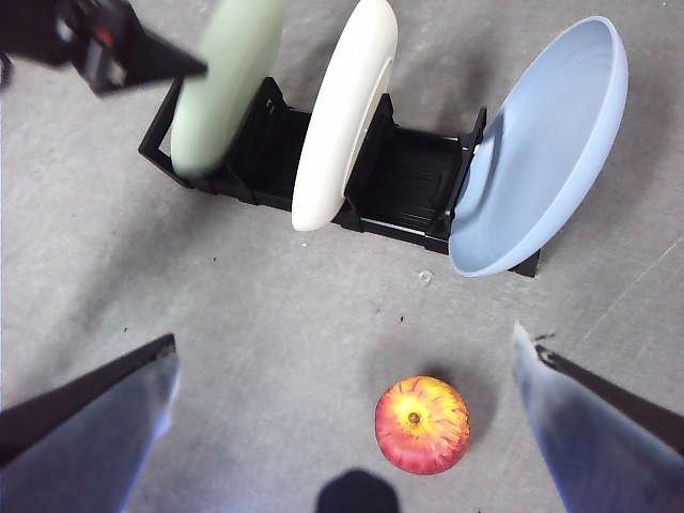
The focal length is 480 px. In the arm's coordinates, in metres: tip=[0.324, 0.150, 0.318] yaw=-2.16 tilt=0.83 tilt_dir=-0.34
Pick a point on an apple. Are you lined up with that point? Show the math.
Apple: at (423, 424)
Spot straight below the gripper: (433, 426)
Error right in the picture ≈ -0.007 m
Error up in the picture ≈ 0.001 m
Picture right, in the arm's axes = (cos(yaw), sin(yaw)) = (cos(-2.16), sin(-2.16)) = (-0.556, -0.831)
Picture up, in the arm's axes = (-sin(yaw), cos(yaw)) = (0.831, -0.556)
Move = error right * picture right + error up * picture up = -0.007 * (-0.556, -0.831) + 0.001 * (0.831, -0.556) = (0.005, 0.005) m
Goal = tip + move = (0.324, 0.150) + (0.005, 0.005) = (0.329, 0.155) m
Length of the move = sqrt(0.005^2 + 0.005^2) = 0.007 m
Lined up (within 0.02 m)? 0.007 < 0.02, so yes
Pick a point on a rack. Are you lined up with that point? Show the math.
Rack: at (395, 182)
Spot straight below the gripper: (433, 426)
Error right in the picture ≈ -0.025 m
Error up in the picture ≈ 0.236 m
Picture right, in the arm's axes = (cos(yaw), sin(yaw)) = (cos(-2.16), sin(-2.16)) = (-0.556, -0.831)
Picture up, in the arm's axes = (-sin(yaw), cos(yaw)) = (0.831, -0.556)
Move = error right * picture right + error up * picture up = -0.025 * (-0.556, -0.831) + 0.236 * (0.831, -0.556) = (0.210, -0.110) m
Goal = tip + move = (0.324, 0.150) + (0.210, -0.110) = (0.534, 0.040) m
Length of the move = sqrt(0.210^2 + (-0.110)^2) = 0.237 m
Lined up (within 0.02 m)? 0.237 >= 0.02, so no
